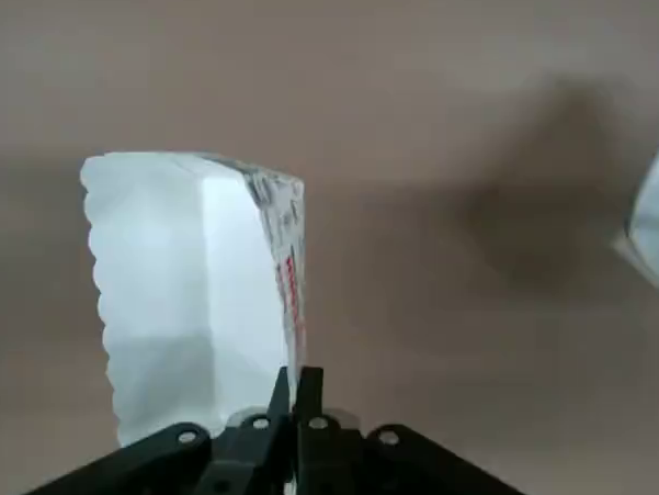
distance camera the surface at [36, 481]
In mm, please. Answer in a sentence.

I'd say 365 millimetres.

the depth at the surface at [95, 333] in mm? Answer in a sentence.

That's 335 millimetres.

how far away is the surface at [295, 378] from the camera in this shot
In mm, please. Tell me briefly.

138 millimetres or so.

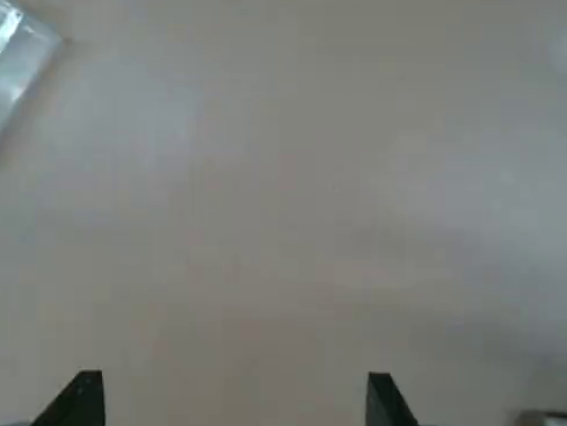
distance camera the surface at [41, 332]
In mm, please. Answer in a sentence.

I'd say 517 millimetres.

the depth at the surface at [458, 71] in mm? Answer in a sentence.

That's 497 millimetres.

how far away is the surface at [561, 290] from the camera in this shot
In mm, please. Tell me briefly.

515 millimetres or so.

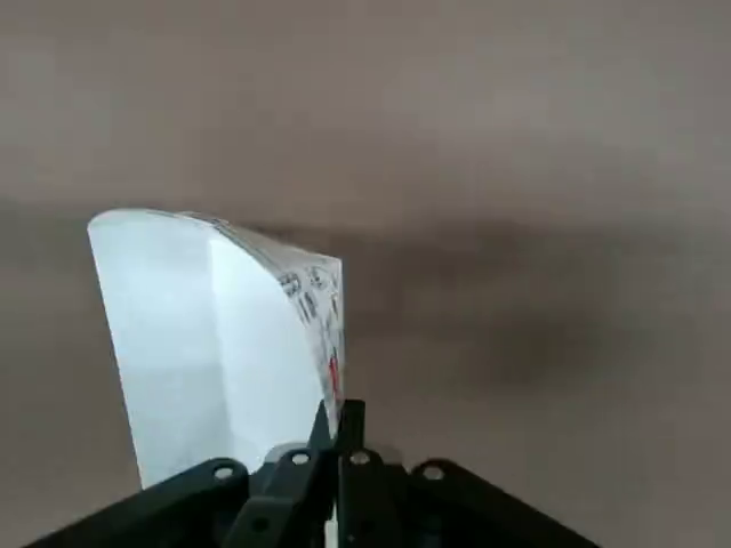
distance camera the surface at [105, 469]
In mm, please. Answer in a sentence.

I'd say 225 millimetres.

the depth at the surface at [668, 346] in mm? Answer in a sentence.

That's 253 millimetres.

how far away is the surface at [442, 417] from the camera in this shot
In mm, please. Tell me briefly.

247 millimetres or so.

